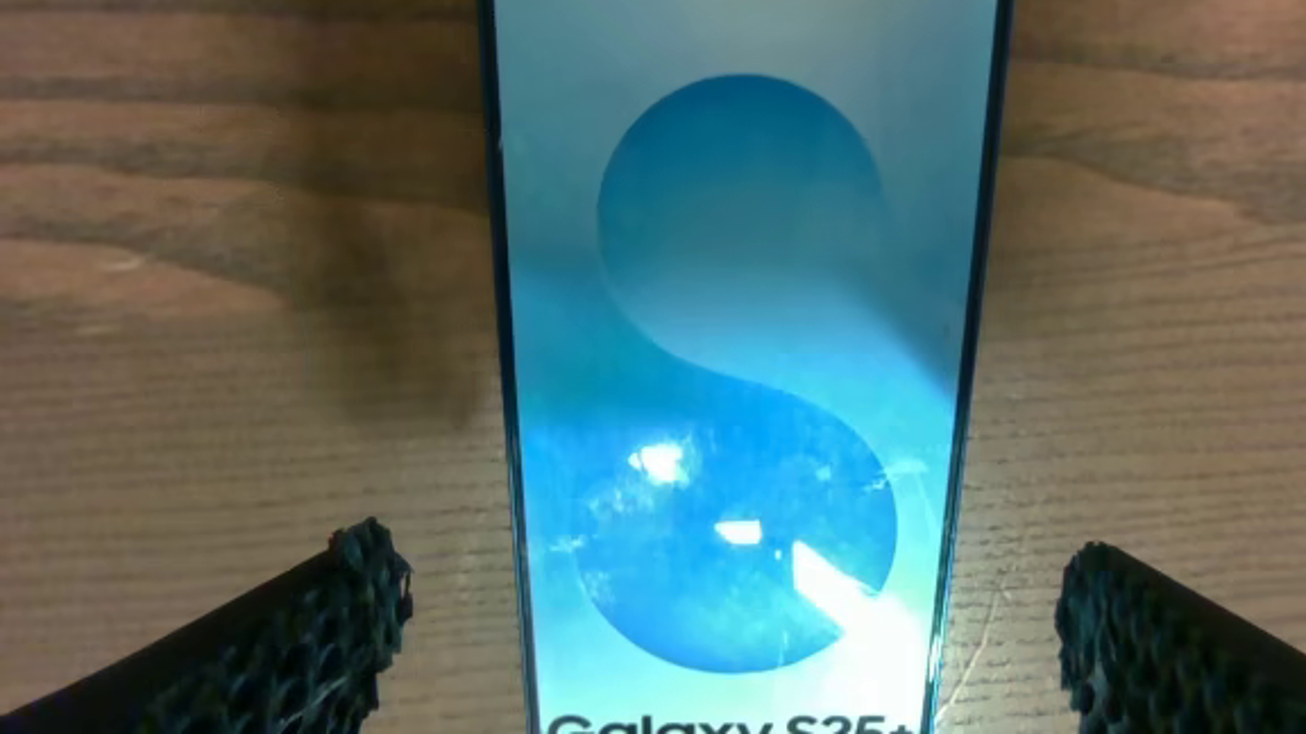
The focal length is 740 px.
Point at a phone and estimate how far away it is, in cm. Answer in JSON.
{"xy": [742, 64], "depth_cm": 10.5}
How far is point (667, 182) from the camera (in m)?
0.108
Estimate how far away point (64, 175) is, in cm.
11.2
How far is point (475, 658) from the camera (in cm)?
13.9
